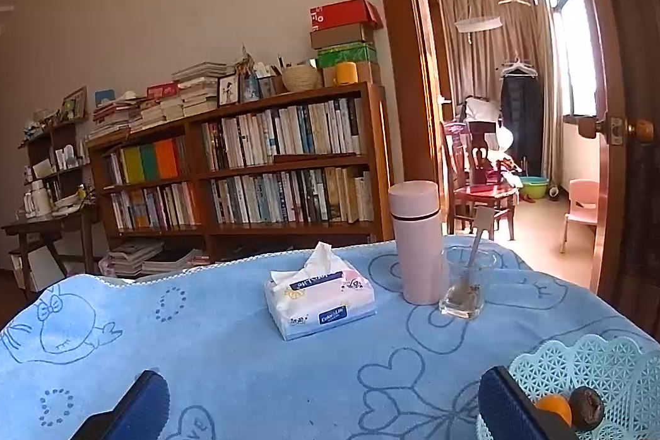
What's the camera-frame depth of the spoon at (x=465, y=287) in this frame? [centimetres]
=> about 47.3 centimetres
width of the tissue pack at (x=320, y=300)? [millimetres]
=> about 129 millimetres
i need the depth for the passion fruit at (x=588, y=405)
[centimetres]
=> about 25.6 centimetres
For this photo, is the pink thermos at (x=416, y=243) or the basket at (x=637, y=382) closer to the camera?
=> the basket
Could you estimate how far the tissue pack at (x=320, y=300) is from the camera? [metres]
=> about 0.478 metres
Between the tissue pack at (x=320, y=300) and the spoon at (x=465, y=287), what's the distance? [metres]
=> about 0.185 metres
